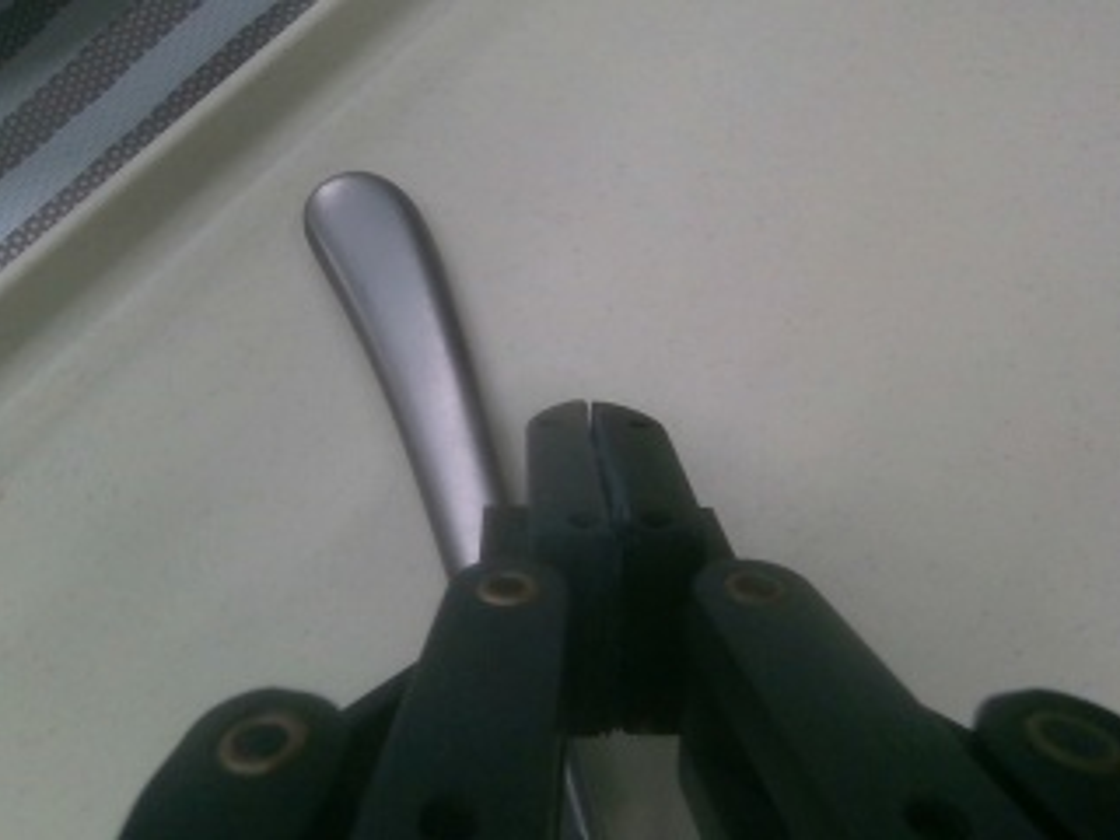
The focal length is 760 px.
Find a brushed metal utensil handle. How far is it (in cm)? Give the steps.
Pixel: (407, 341)
Endpoints: (379, 381), (462, 346)
Span in the image = sqrt((462 - 379)**2 + (381 - 346)**2) = 90 px
True span ~ 1.4 cm
Depth = focal length * true span / span in the image = 760 * 1.4 / 90 = 11.8 cm
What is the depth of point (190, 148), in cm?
12.6
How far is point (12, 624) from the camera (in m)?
0.113
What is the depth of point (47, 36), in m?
0.149
